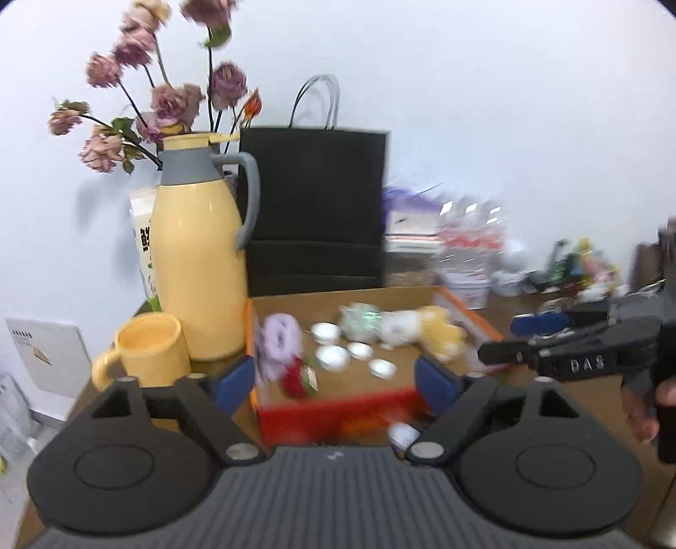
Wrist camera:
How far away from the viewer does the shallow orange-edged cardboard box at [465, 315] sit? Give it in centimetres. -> 46.8cm
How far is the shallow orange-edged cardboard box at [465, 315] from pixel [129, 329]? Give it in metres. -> 0.496m
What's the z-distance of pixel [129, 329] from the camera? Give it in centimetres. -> 35.7cm
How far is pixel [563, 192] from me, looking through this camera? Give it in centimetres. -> 66.4cm
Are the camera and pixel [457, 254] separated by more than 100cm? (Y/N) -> N
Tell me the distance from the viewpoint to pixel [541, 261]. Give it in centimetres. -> 74.4cm
